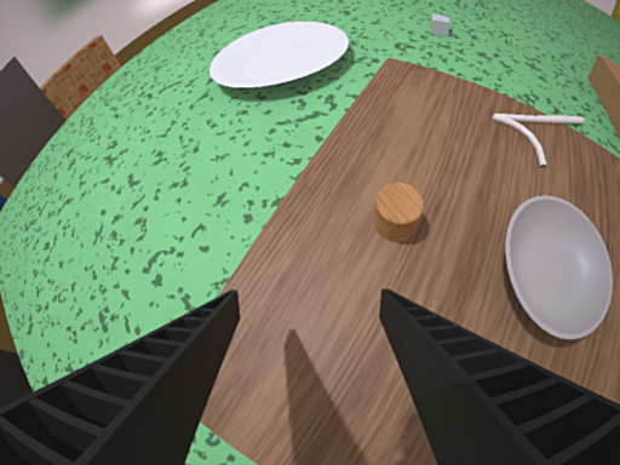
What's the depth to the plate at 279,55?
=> Close to 12.0 inches.
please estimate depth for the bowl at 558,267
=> Close to 5.8 inches.
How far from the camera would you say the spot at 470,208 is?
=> I'd estimate 7.2 inches.
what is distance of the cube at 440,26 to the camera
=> Looks like 11.2 inches.
